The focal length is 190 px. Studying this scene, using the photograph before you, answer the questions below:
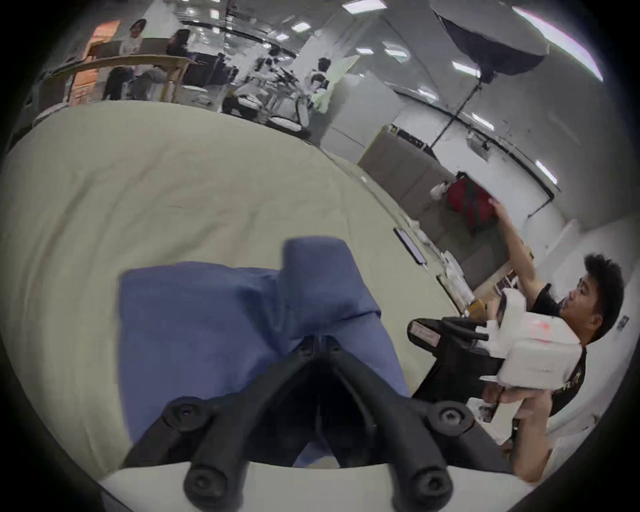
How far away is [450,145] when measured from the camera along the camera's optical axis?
175.42 inches

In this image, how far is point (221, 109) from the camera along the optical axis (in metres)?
2.489

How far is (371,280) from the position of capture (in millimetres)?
331

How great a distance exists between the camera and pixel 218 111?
2393mm

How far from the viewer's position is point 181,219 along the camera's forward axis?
196mm

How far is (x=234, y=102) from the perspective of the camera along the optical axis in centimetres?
226.2

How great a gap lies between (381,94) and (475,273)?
3.191 m

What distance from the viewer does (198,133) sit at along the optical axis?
38.6 centimetres

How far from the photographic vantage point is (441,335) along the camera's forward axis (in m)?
0.177

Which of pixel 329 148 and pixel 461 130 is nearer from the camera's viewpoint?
pixel 329 148

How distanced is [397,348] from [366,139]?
3575 millimetres

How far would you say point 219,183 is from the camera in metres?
0.286

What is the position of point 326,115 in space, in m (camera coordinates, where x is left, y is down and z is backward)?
(-0.103, -2.477, -2.747)

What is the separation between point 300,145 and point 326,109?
112.15 inches

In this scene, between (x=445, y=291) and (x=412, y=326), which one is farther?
(x=445, y=291)

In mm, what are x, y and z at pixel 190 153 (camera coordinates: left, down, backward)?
(279, -222, -305)

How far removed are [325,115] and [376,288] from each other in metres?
3.549

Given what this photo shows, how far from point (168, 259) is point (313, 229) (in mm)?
242

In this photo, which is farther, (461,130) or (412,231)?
(461,130)

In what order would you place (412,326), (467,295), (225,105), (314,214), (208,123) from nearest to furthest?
(412,326) < (314,214) < (208,123) < (467,295) < (225,105)

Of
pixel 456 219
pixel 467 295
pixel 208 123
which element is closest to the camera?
pixel 208 123

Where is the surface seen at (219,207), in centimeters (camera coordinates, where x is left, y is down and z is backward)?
(15.0, -7.2, -24.9)

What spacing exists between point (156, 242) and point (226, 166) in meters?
0.252
